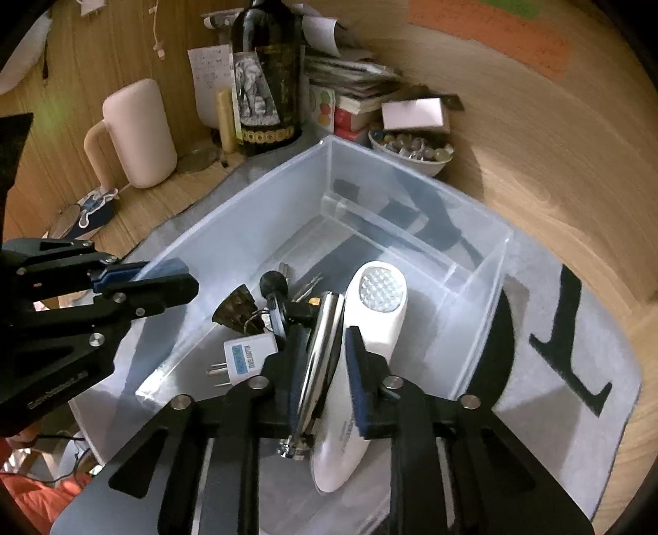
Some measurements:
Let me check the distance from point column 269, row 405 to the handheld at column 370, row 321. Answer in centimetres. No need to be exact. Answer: 8
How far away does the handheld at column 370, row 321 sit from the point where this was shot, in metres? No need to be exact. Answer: 0.14
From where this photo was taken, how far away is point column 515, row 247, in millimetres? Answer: 228
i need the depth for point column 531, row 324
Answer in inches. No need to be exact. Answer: 7
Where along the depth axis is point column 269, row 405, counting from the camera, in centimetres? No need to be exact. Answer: 7
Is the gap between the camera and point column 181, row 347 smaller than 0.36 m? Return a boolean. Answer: true
